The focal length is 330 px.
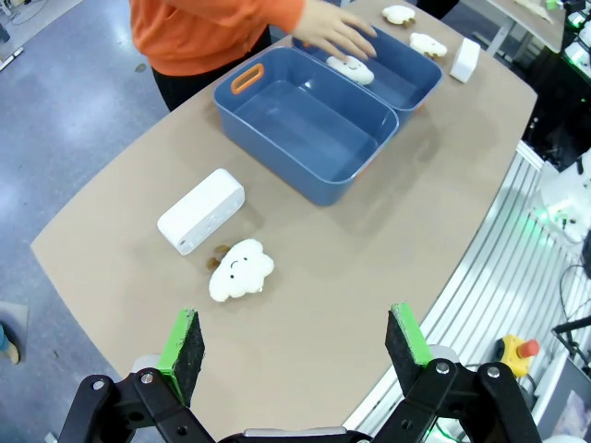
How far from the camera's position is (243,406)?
1.420 feet

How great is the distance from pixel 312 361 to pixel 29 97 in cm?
251.1

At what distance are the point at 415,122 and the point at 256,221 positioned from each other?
396 mm

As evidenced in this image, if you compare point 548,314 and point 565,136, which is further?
point 565,136

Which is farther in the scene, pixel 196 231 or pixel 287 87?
pixel 287 87

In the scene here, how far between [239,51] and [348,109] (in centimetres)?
33.1

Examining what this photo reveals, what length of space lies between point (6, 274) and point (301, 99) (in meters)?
1.715

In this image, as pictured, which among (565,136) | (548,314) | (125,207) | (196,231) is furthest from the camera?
(565,136)

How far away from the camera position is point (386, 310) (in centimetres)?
50.4

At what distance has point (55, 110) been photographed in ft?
5.425

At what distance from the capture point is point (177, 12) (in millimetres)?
526

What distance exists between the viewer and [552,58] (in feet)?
4.213

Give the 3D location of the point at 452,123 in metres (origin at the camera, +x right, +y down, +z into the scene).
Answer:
(0.349, -0.230, 0.666)

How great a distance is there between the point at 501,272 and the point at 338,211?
0.474 meters

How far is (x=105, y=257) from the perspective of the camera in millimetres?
494

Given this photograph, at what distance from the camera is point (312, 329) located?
485mm

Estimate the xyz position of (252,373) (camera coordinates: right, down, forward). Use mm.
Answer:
(-62, 213, 453)

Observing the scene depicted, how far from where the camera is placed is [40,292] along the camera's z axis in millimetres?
1265

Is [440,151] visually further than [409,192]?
Yes

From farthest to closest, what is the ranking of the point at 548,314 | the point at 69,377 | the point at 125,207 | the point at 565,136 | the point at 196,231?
the point at 565,136 > the point at 69,377 > the point at 548,314 > the point at 125,207 > the point at 196,231

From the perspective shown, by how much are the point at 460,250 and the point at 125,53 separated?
2314 mm

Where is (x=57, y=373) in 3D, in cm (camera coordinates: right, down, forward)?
(-107.5, 66.5, 113.9)

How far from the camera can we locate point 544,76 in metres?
1.399
